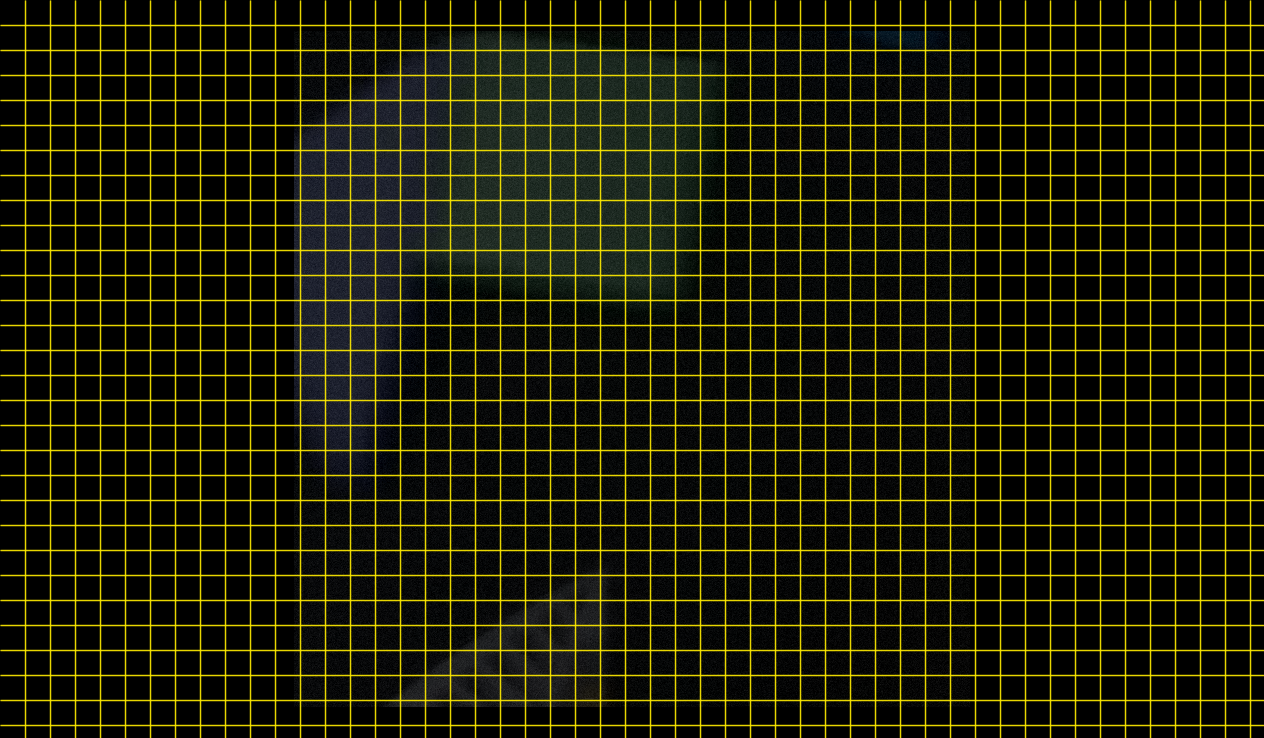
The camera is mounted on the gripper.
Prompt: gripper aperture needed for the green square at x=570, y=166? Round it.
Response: 4 centimetres

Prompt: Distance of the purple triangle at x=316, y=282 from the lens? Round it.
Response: 16 centimetres

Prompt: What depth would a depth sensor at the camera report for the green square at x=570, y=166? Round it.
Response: 15 centimetres

